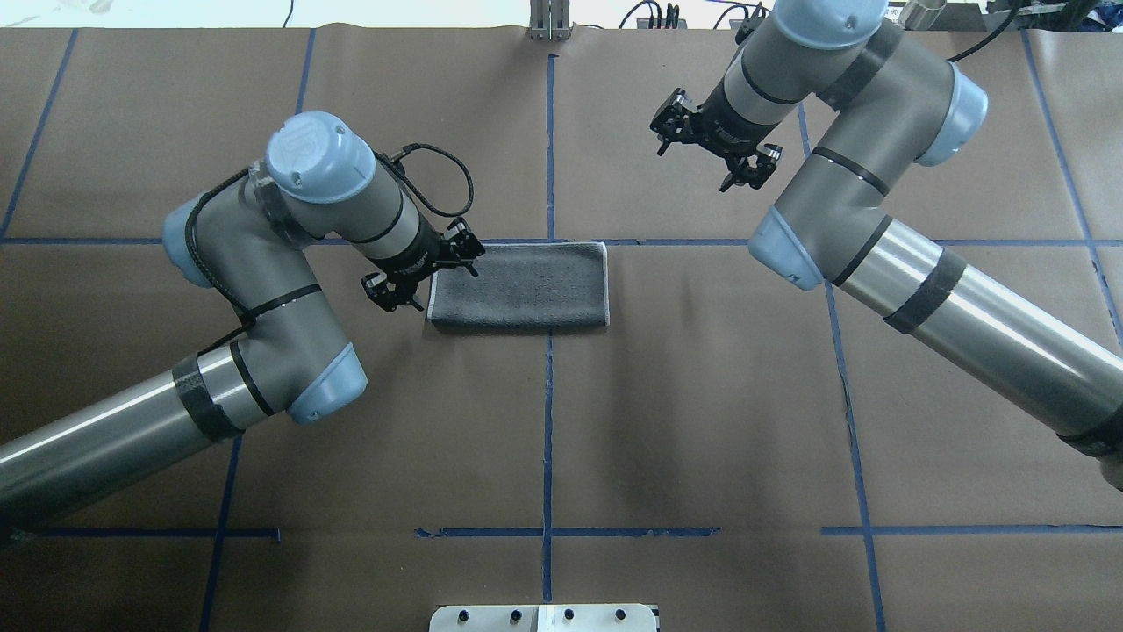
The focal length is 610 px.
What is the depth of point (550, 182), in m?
0.933
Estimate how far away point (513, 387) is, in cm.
82.1
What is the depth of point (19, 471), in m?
0.469
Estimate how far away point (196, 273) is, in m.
0.537
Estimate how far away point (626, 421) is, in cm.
80.1
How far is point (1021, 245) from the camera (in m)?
0.900
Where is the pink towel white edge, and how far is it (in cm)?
(519, 283), 86.2 cm
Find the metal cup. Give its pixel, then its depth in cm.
(920, 15), 107.9 cm
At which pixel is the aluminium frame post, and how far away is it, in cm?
(549, 19), 99.1 cm
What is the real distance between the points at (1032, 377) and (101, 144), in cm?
121.6
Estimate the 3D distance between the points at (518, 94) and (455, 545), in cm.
68.4
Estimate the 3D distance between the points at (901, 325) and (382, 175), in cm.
47.8
